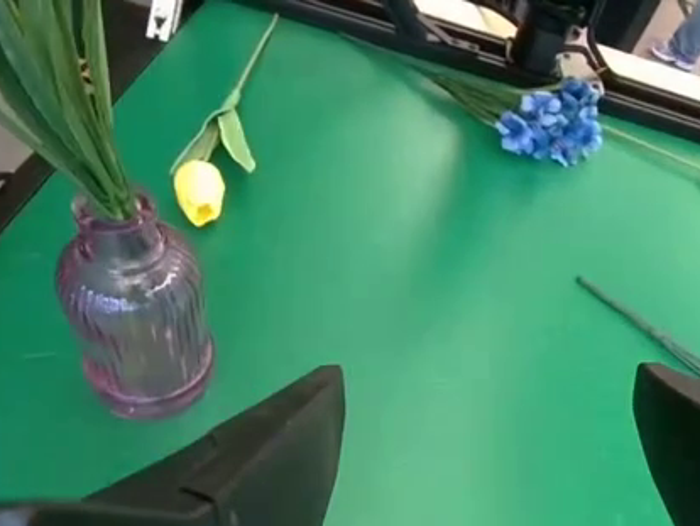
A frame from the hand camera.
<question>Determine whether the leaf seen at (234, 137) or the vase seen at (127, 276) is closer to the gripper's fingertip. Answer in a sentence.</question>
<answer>That's the vase.</answer>
